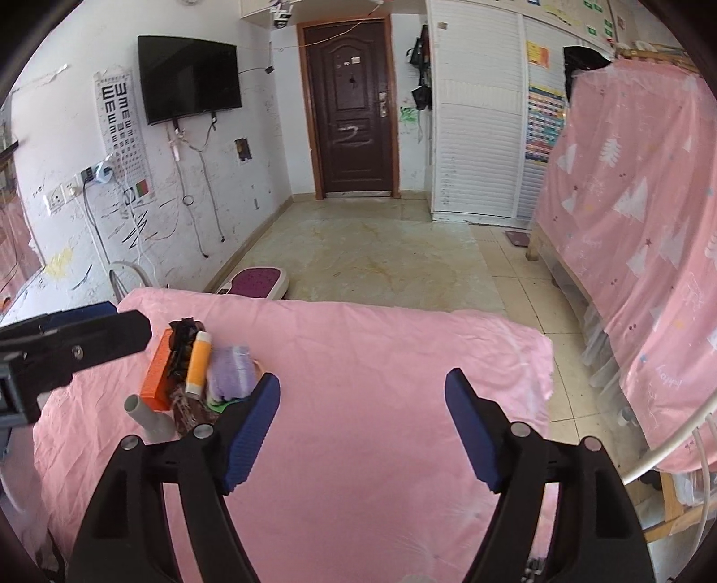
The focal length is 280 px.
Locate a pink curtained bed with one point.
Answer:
[637, 215]

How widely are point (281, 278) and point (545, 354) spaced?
1410 mm

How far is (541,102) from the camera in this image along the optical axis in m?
1.403

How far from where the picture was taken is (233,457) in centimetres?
6.7

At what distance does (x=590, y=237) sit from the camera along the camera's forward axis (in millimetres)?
1007

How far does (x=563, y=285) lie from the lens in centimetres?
132.9

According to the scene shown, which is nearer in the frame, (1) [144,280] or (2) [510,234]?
(1) [144,280]

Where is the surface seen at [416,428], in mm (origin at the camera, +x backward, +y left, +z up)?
(-183, -41, -89)

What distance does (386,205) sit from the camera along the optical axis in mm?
2585

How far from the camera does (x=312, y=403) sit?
209 millimetres

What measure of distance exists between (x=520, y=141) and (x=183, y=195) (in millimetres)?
2449

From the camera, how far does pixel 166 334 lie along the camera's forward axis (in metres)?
0.245

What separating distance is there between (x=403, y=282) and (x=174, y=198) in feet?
4.674

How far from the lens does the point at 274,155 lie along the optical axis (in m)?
2.303

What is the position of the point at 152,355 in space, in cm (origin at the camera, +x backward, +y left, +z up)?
(-25.0, 24.1, -5.8)

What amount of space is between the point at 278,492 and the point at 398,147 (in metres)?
2.840

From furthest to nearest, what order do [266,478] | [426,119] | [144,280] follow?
1. [426,119]
2. [144,280]
3. [266,478]

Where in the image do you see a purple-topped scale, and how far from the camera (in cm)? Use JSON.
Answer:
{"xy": [258, 283], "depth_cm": 147.1}

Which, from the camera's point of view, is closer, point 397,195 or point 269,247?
point 269,247

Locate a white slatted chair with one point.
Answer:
[672, 440]
